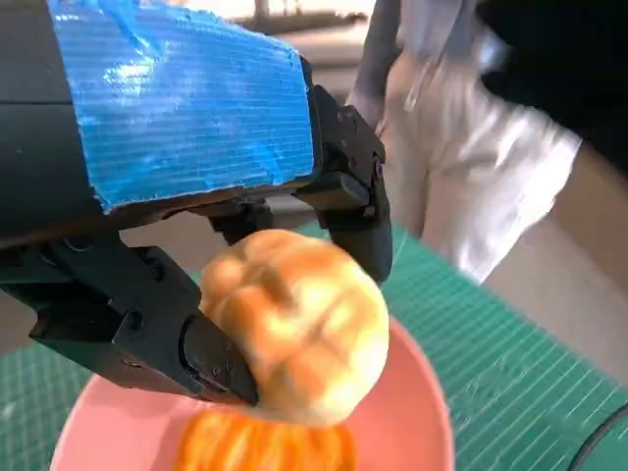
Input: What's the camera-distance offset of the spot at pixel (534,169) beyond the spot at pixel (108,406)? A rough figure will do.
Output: About 13 in.
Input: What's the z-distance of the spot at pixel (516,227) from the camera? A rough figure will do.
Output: Roughly 23 in from the viewpoint.
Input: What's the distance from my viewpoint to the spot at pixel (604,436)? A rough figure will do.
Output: It's about 10 in away.
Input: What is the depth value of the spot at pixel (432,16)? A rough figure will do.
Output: About 19 in.
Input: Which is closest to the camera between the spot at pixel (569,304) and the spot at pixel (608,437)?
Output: Going with the spot at pixel (608,437).
